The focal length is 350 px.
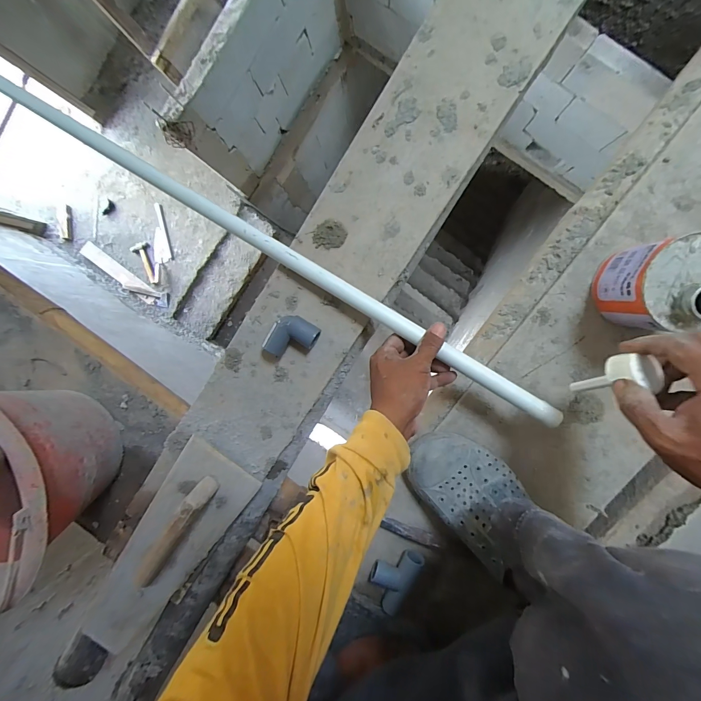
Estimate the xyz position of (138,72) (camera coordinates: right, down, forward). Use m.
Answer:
(-1.269, -1.658, 2.078)

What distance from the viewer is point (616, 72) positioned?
1267 millimetres

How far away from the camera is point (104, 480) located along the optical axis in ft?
1.79

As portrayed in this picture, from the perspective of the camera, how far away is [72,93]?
1.80 meters

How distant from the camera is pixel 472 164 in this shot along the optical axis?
0.42 metres

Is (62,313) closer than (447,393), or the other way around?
(447,393)

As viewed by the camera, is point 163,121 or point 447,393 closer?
point 447,393

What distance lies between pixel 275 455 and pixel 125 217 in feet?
8.14

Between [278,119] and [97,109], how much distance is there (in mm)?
1029

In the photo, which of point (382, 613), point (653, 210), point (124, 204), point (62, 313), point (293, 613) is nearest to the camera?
point (293, 613)

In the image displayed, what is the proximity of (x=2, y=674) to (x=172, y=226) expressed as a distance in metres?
2.23

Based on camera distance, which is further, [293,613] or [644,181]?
[644,181]

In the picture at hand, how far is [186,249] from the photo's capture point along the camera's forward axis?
7.630ft

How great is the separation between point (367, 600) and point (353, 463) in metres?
0.32

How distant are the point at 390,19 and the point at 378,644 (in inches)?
94.02

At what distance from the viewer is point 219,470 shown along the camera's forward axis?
47.3 centimetres

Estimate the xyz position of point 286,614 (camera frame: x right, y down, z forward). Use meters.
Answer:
(-0.045, 0.185, 0.244)

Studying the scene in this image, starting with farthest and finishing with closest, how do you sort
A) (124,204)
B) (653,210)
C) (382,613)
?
(124,204), (382,613), (653,210)

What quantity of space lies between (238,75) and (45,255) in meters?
1.34

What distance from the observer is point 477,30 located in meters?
0.40

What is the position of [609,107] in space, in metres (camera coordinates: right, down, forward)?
(1.082, -1.013, 1.452)

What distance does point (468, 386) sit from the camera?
47.3cm

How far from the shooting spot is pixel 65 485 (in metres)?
0.46
